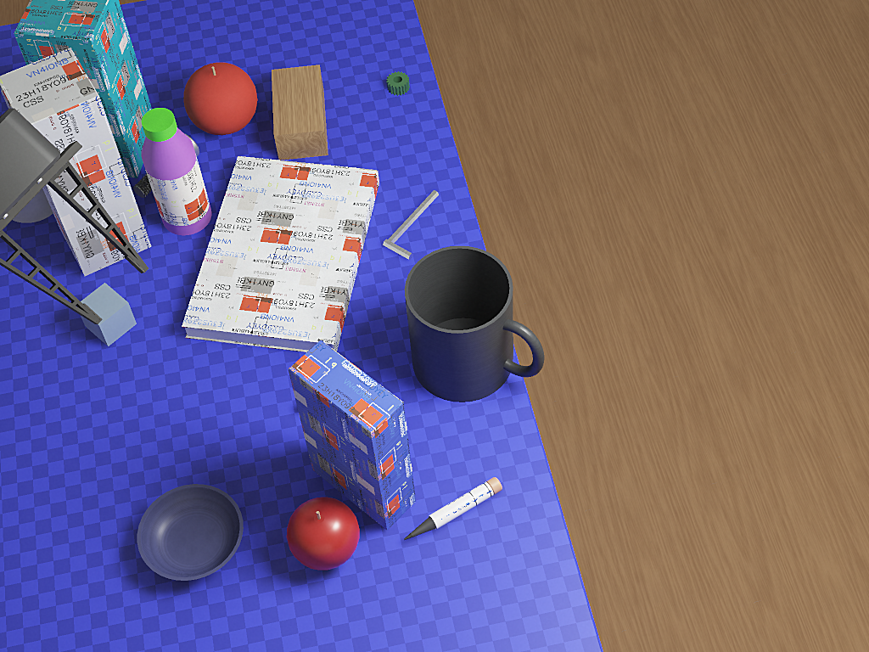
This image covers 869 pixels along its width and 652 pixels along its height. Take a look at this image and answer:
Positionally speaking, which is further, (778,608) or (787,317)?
(787,317)

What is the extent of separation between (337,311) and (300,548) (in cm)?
25.1

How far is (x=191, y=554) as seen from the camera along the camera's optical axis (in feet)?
3.858

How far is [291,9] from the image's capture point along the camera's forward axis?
5.092ft

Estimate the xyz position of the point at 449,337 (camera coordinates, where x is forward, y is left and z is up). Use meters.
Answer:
(1.169, -0.012, -0.010)

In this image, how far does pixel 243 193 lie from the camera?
137.9cm

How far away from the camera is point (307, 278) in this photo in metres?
1.315

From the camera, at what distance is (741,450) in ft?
6.848

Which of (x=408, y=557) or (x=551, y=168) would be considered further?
(x=551, y=168)

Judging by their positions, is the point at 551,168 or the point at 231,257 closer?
the point at 231,257

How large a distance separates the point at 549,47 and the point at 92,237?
4.718 ft

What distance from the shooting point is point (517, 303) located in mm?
2259

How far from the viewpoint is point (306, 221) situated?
4.445 feet

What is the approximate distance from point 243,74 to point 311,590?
54.7cm

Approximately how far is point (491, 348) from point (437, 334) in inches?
2.13

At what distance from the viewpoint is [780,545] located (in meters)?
1.997

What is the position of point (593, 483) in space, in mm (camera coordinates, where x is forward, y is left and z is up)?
(2068, -234, -232)
